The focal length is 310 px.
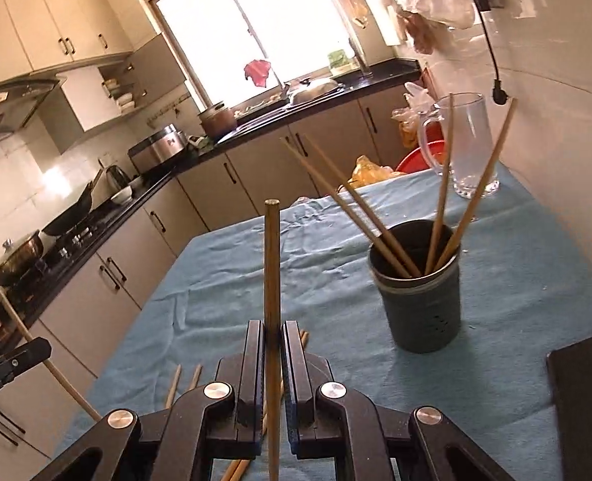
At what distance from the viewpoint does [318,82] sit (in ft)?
4.955

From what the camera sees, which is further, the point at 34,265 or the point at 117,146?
the point at 117,146

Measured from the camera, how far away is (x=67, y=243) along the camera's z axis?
3.671ft

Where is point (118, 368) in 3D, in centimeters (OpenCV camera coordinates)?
(-28.5, 20.9, 41.2)

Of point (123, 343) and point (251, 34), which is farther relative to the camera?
point (251, 34)

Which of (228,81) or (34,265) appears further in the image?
(228,81)

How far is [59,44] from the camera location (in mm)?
1102

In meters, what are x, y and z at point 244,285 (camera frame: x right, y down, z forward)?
(-0.082, 0.071, 0.484)

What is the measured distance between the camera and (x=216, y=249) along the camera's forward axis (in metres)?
0.637

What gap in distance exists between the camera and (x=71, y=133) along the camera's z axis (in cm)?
136.7

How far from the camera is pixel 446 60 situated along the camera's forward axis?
2.621 ft

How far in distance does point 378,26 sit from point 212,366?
1824 millimetres

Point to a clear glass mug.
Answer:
[469,142]

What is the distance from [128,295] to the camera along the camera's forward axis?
3.892 feet

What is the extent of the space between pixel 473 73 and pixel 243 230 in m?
0.732

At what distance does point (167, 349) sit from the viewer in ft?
1.366

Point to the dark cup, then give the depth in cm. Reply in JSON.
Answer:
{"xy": [418, 303], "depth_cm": 22.9}

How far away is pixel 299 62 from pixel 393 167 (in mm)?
962

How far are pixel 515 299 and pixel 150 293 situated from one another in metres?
1.398
